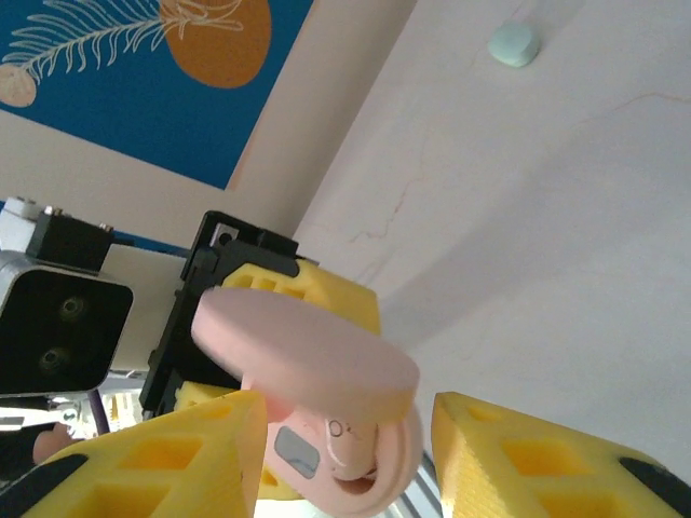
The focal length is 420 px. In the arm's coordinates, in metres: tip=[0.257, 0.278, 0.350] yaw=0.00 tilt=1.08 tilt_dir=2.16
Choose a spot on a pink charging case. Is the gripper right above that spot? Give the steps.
Pink charging case: pixel (327, 375)
Going straight down, the gripper lands at: (349, 411)
Offset right in the image ≈ 0.009 m, ignoring height (the point only appears left of the landing spot because of the viewpoint)
Offset up in the image ≈ 0.006 m
Image right, in the arm's axes = (cos(yaw), sin(yaw)) = (cos(0.00), sin(0.00)) = (1.000, 0.000)
Image up, in the arm's axes = (-sin(yaw), cos(yaw)) = (0.000, 1.000)
Move = offset right × image right + offset up × image up = 0.009 × (1.000, 0.000) + 0.006 × (0.000, 1.000) = (0.009, 0.006) m
Target = tip + move = (0.257, 0.278) + (0.009, 0.006) = (0.266, 0.284) m
Distance to move = √(0.009² + 0.006²) = 0.011 m
Lined up (within 0.02 m)? 0.011 < 0.02, so yes
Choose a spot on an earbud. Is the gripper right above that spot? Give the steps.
Earbud: pixel (351, 442)
Going straight down, the gripper lands at: (349, 411)
Offset right in the image ≈ -0.009 m
Offset up in the image ≈ -0.008 m
Image right, in the arm's axes = (cos(yaw), sin(yaw)) = (cos(0.00), sin(0.00)) = (1.000, 0.000)
Image up, in the arm's axes = (-sin(yaw), cos(yaw)) = (0.000, 1.000)
Move = offset right × image right + offset up × image up = -0.009 × (1.000, 0.000) + (-0.008) × (0.000, 1.000) = (-0.009, -0.008) m
Target = tip + move = (0.257, 0.278) + (-0.009, -0.008) = (0.248, 0.270) m
Distance to move = √((-0.009)² + (-0.008)²) = 0.012 m
Lined up (within 0.02 m)? 0.012 < 0.02, so yes
